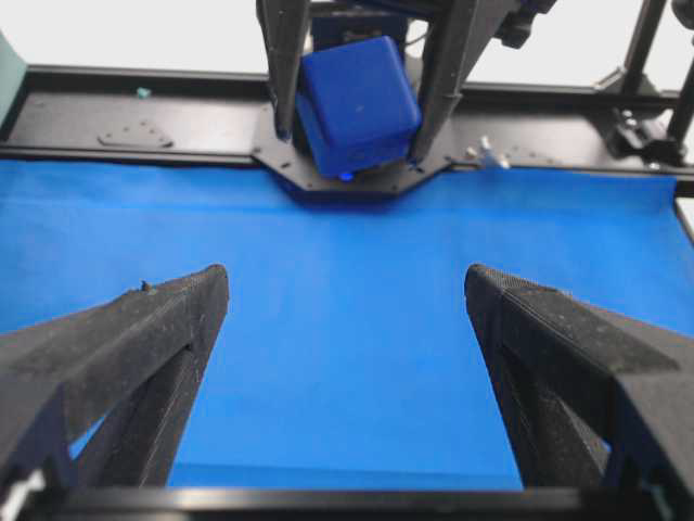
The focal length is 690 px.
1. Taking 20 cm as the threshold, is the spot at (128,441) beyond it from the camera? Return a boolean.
false
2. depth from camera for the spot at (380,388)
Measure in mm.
491 mm
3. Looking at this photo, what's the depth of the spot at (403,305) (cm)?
55.0 cm
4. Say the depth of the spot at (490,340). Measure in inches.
5.8 in
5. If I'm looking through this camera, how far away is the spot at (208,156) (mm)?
667 mm
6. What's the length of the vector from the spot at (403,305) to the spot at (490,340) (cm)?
40.3 cm
